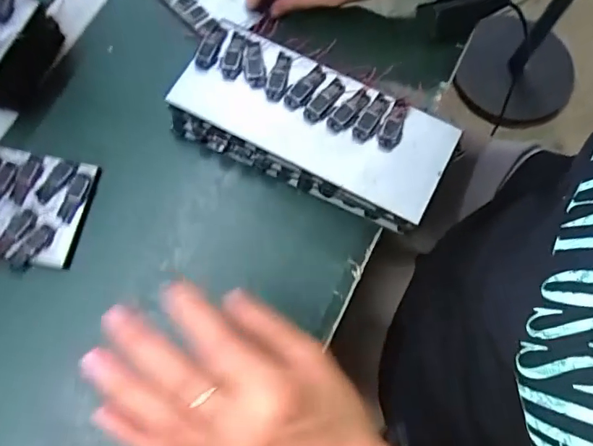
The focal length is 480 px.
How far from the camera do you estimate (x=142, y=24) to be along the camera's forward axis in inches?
16.01

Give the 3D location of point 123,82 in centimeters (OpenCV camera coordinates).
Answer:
(-15.1, -12.3, 42.0)

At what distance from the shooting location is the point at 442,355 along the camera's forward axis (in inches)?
15.93

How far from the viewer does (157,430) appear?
238mm

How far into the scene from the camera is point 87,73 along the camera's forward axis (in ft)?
1.367

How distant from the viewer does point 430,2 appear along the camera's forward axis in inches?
16.19

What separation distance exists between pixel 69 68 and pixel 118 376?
0.292 metres

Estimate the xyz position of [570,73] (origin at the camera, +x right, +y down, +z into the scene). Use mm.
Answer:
(631, -344, 1111)

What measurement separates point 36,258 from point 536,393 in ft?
1.080

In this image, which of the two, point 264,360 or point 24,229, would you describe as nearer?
point 264,360

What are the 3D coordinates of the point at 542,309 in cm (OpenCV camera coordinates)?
(13.3, 4.7, 26.0)

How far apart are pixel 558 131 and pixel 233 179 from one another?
1075mm

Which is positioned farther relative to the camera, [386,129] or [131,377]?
[386,129]

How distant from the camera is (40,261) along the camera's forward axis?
347 mm

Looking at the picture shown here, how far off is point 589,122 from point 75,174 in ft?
3.901

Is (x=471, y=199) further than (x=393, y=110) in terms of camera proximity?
Yes

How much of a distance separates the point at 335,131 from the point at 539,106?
1004mm

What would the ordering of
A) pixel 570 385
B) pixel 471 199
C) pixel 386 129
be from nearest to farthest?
pixel 570 385 → pixel 386 129 → pixel 471 199

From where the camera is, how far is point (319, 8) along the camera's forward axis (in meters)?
0.394

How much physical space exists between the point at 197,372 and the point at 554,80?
3.818 feet

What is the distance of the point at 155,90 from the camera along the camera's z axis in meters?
0.424

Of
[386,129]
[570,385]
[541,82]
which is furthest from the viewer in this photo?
[541,82]

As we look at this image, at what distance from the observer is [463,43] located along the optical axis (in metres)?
0.414
